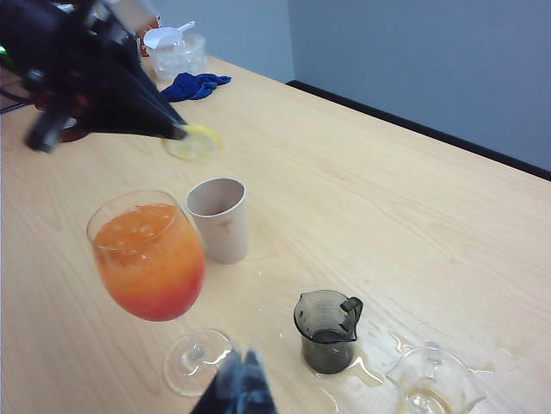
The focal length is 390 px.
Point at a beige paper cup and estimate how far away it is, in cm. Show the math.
Pixel: (215, 203)
Endpoints: (214, 179), (218, 261)
Span in the image = √((218 - 214)² + (261 - 179)²) = 82 px
Actual span ≈ 10.7 cm
Depth = focal length · actual span / span in the image = 390 · 10.7 / 82 = 50.9 cm
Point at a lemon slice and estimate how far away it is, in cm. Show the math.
Pixel: (201, 142)
Endpoints: (192, 124), (192, 160)
Span in the image = 160 - 124 = 36 px
Actual span ≈ 3.4 cm
Depth = focal length · actual span / span in the image = 390 · 3.4 / 36 = 36.8 cm
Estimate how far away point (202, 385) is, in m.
0.390
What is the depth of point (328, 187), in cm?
61.6
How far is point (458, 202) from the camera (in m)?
0.557
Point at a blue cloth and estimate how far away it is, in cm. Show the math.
Pixel: (188, 86)
Endpoints: (164, 89), (229, 81)
Span in the image = √((229 - 164)² + (89 - 81)²) = 65 px
Actual span ≈ 16.0 cm
Depth = focal length · actual span / span in the image = 390 · 16.0 / 65 = 96.0 cm
